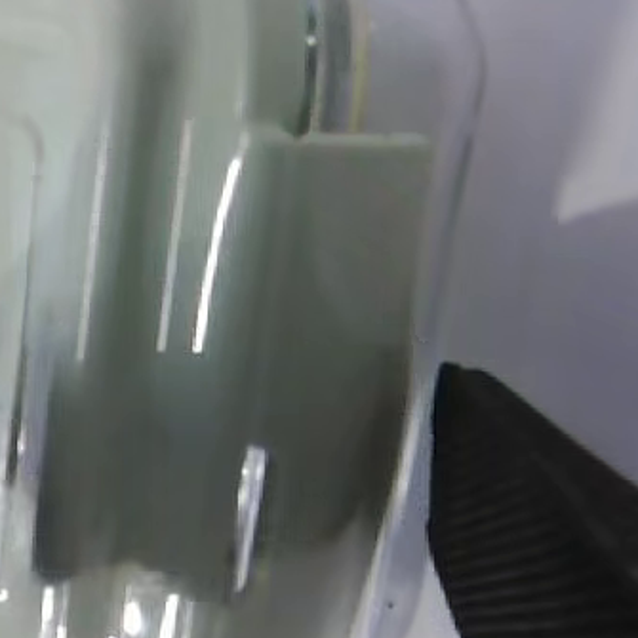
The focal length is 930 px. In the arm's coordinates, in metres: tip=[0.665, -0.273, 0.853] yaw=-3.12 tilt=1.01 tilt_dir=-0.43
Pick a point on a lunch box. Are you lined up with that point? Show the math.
Lunch box: pixel (157, 288)
Spot straight below the gripper: (187, 428)
Offset right in the picture ~ 0.013 m (measured in the arm's xy plane; from this camera angle, the point appears left of the landing spot)
Offset up in the picture ~ 0.020 m
Picture right, in the arm's axes = (cos(yaw), sin(yaw)) = (cos(-3.12), sin(-3.12)) = (-1.000, -0.022)
Picture up, in the arm's axes = (-sin(yaw), cos(yaw)) = (0.022, -1.000)
Move = offset right * picture right + offset up * picture up = 0.013 * (-1.000, -0.022) + 0.020 * (0.022, -1.000) = (-0.013, -0.020) m
New position = tip + move = (0.665, -0.273) + (-0.013, -0.020) = (0.652, -0.293) m
Length of the move = sqrt((-0.013)**2 + (-0.020)**2) = 0.024 m
Lined up (within 0.02 m)? 0.024 >= 0.02, so no
